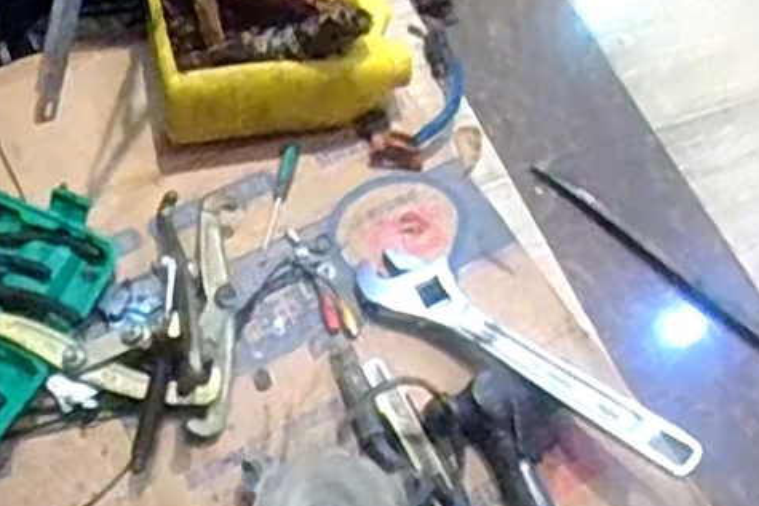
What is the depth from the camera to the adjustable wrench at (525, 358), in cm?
76.0
